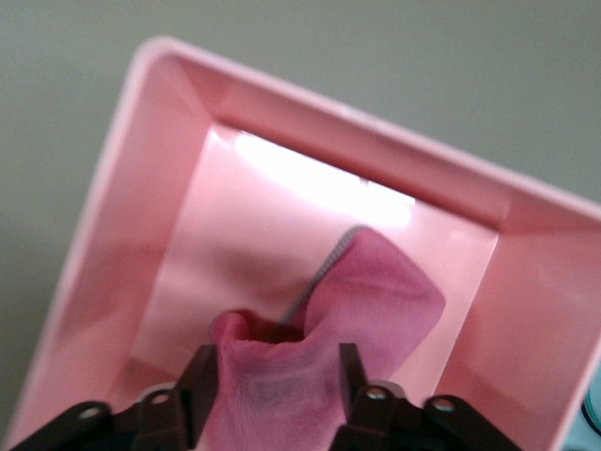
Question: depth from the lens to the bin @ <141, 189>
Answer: I'd say 19.3 centimeters.

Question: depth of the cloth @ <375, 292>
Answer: I'd say 21.3 centimeters.

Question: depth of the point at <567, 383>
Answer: I'd say 18.5 centimeters.

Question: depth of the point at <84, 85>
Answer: I'd say 25.5 centimeters.

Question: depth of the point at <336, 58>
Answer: I'd say 25.5 centimeters.

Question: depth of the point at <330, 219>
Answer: I'd say 25.9 centimeters.

